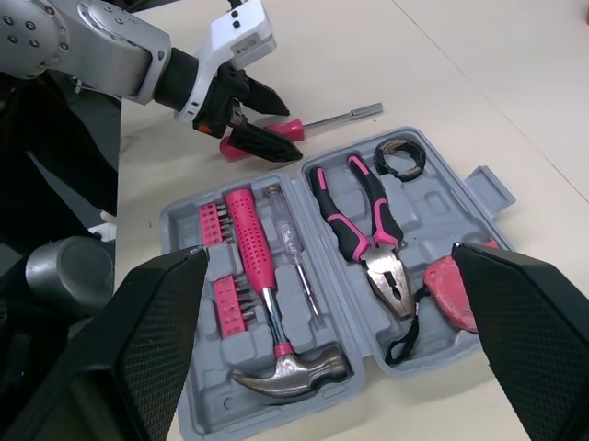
From where this photo was taken, how far away is the spot at pixel (307,308) in centimeters?
~25 cm
Now find how far the spot at pixel (428,378) is from the spot at pixel (170,389). Use centimeters.
~21 cm
Quick one: depth of the spot at pixel (313,201) in centimeters?
~30 cm
How far does the camera sit from the spot at pixel (259,118) in centimeters?
~40 cm
So how far away from us is the spot at pixel (502,157) in this picture in centimeters?
~32 cm
